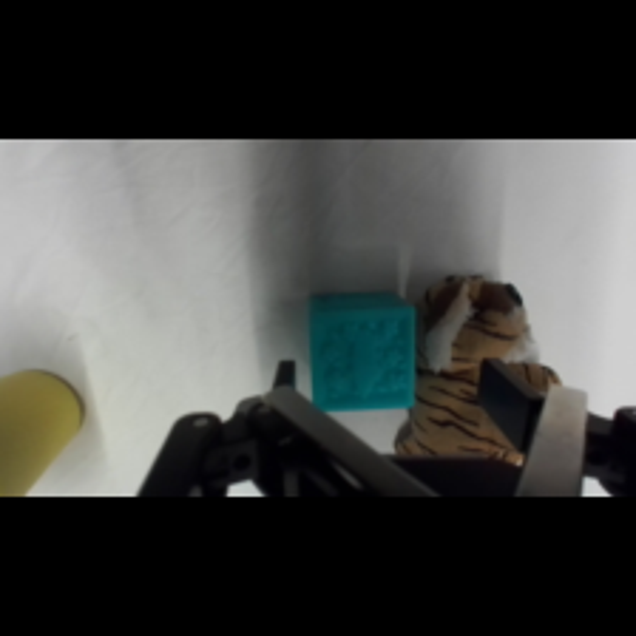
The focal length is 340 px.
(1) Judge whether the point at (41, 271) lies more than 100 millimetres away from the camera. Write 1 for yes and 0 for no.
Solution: 1
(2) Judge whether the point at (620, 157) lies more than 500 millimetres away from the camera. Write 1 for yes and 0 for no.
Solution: 0
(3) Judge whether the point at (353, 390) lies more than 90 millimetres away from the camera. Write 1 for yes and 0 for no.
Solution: 1
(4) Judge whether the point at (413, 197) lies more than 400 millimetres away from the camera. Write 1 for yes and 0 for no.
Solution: 0
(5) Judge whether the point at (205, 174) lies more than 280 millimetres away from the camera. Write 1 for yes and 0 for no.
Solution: 0
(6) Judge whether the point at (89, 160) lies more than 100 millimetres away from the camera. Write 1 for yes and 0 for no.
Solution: 1
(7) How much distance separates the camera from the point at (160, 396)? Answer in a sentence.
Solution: The point at (160, 396) is at a depth of 228 millimetres.
